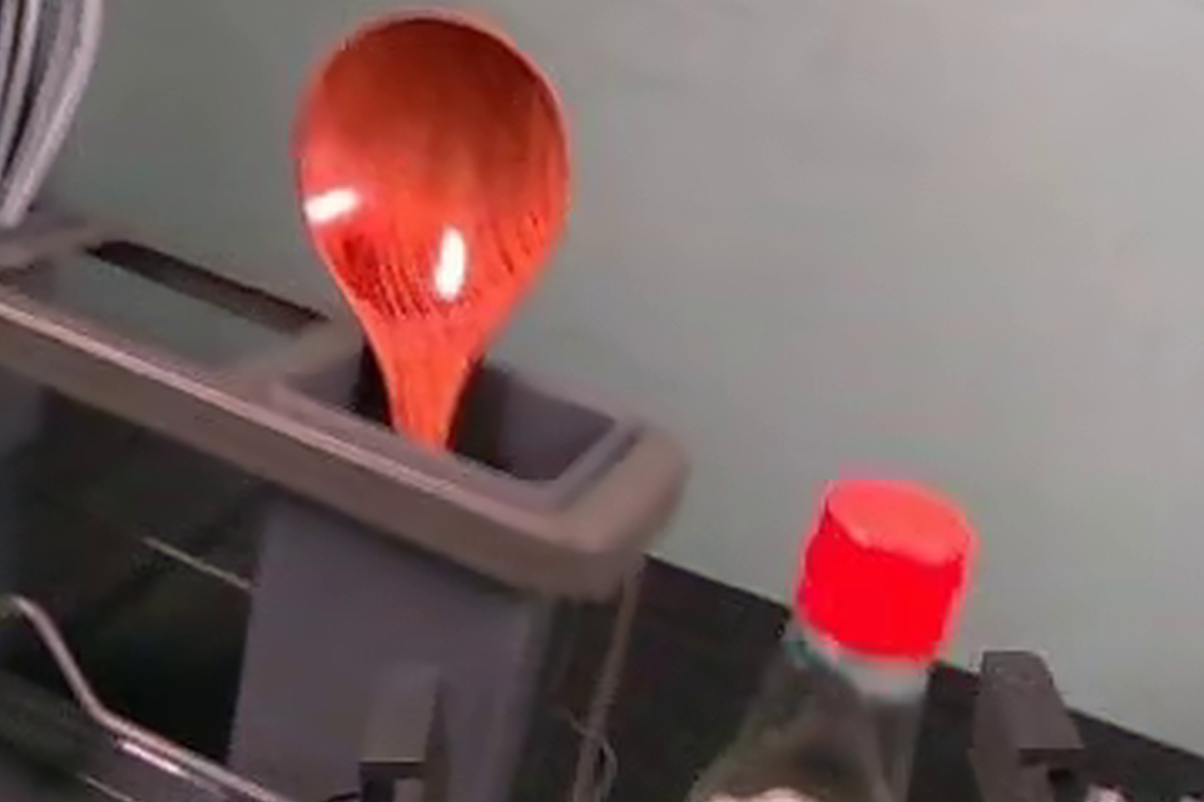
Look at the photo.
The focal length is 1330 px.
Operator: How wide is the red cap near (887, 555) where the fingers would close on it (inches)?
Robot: Looks like 1.1 in.
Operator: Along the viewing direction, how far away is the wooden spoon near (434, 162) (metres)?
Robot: 0.292 m from the camera.
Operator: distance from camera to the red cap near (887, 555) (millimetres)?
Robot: 232 mm, roughly.
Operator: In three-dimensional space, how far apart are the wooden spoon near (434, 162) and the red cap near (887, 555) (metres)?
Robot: Around 0.128 m.
